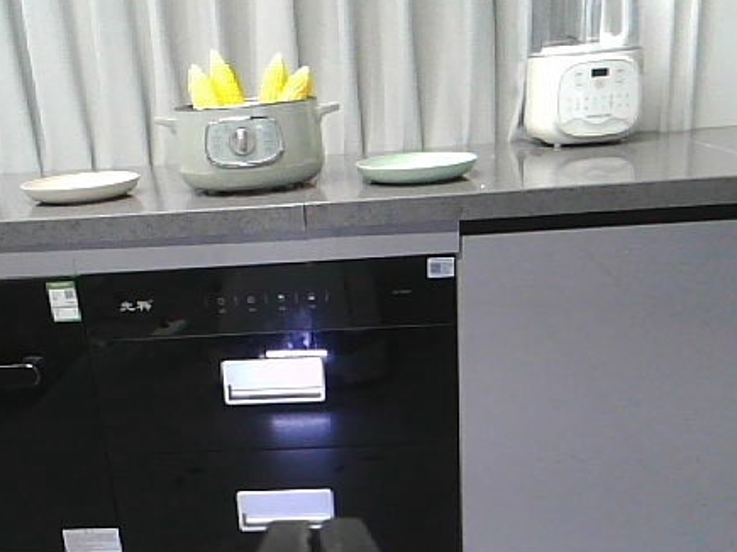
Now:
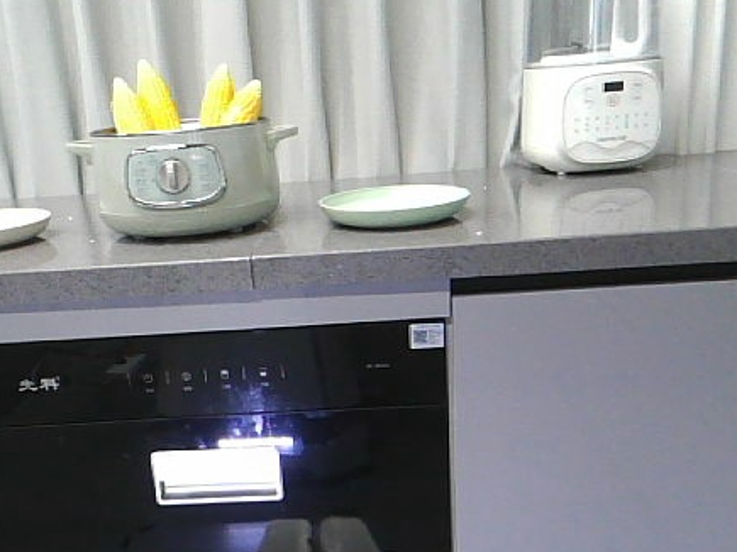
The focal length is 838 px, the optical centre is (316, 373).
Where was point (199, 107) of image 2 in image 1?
[257, 88]
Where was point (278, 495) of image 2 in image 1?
[321, 397]
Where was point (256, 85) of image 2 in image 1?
[305, 70]
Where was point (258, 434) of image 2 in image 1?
[306, 346]
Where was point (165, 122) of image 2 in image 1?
[231, 100]
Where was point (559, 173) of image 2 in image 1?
[556, 145]
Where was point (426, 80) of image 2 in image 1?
[444, 68]
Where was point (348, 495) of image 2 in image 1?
[377, 397]
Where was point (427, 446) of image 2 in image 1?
[441, 357]
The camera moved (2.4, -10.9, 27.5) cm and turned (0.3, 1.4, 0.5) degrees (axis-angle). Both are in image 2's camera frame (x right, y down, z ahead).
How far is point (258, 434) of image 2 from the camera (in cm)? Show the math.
In image 1: (306, 346)
Lens distortion: small
With the camera's turn undone = (306, 346) rotated by (-0.3, -1.4, -0.5) degrees = (285, 351)
Shift in y = 351 - 434 = -83 px
Pixels from centre = 351 - 373 = -22 px
Depth = (focal length * move down - pixels from centre * move ahead) / shift = (838 * (-10.9) - (-22) * 27.5) / (-83) = (-9134.2 - (-605)) / (-83) = -8529.2 / (-83) = 102.8 cm
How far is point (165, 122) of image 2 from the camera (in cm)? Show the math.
In image 1: (231, 100)
Lens distortion: small
With the camera's turn undone = (231, 100) rotated by (-0.3, -1.4, -0.5) degrees = (208, 105)
Shift in x = 208 - 165 = 43 px
Pixels from centre = 208 - 316 = -108 px
Depth = (focal length * move right - pixels from centre * move ahead) / shift = (838 * 2.4 - (-108) * 27.5) / 43 = (2011.2 - (-2970)) / 43 = 4981.2 / 43 = 115.8 cm
